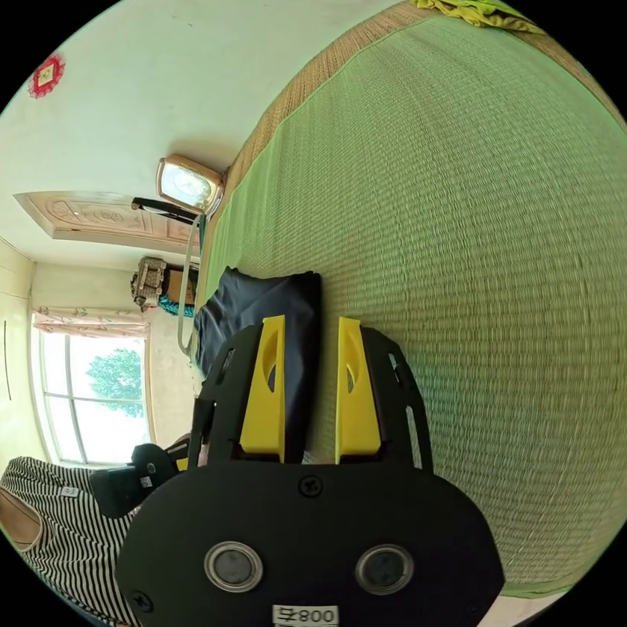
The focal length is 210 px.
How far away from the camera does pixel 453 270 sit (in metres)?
0.123

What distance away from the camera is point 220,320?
49.6cm

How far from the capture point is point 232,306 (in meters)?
0.443

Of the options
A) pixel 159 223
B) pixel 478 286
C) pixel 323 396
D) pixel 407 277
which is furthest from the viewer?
pixel 159 223

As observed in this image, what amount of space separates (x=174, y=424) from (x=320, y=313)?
3.796 meters

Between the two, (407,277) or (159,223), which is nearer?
(407,277)

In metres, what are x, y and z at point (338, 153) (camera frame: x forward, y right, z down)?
(0.238, 0.035, -0.217)

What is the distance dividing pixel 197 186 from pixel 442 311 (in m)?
1.257

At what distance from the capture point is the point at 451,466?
0.324 ft

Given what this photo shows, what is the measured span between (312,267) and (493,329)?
20.5 centimetres

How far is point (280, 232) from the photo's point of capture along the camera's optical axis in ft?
1.128

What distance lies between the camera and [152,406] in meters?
2.500

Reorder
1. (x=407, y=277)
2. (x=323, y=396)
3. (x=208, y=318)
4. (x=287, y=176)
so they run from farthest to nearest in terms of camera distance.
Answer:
(x=208, y=318)
(x=287, y=176)
(x=323, y=396)
(x=407, y=277)

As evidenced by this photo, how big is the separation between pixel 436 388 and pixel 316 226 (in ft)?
0.755

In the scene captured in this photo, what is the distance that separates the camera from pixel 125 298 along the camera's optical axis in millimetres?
2278

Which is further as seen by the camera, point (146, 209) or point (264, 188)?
point (146, 209)

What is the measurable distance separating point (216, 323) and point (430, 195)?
54.2cm

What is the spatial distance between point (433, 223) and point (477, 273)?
53 millimetres

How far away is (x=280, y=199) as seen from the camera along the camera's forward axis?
0.361m

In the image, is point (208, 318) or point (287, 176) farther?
point (208, 318)

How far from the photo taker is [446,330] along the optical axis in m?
0.124

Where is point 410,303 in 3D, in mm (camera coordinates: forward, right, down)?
(149, 73, -8)

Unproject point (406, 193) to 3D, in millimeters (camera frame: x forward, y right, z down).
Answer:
(158, 81, -105)
